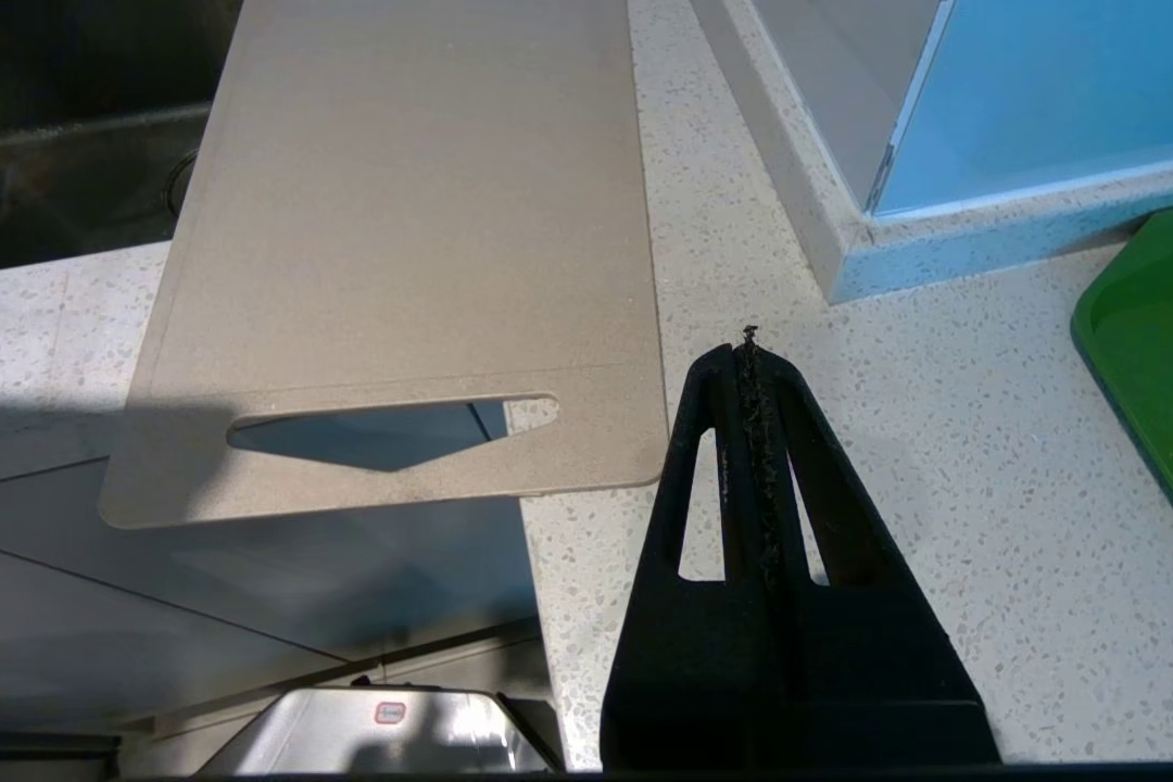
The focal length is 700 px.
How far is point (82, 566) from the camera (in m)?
0.50
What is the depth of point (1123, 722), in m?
0.28
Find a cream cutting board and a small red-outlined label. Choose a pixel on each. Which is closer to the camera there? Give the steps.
Cream cutting board: at (410, 259), depth: about 37.1 cm
Small red-outlined label: at (391, 709), depth: about 83.1 cm
Depths: 37.1 < 83.1
Closer: cream cutting board
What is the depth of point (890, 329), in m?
0.36
